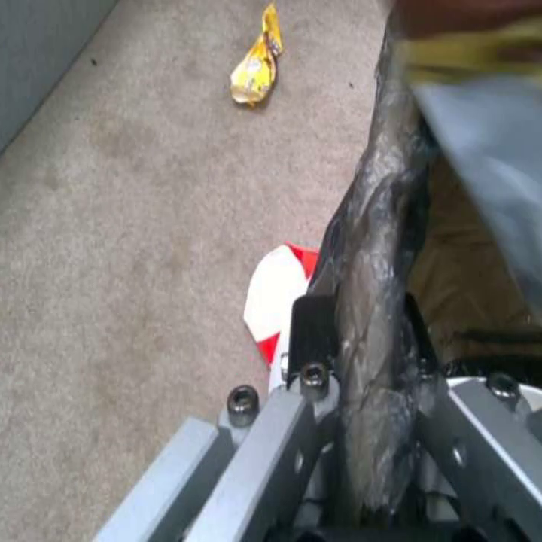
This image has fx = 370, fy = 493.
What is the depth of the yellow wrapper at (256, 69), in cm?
69.6
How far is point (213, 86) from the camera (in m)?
0.676
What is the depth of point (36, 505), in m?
0.366
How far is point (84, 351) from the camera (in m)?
0.440
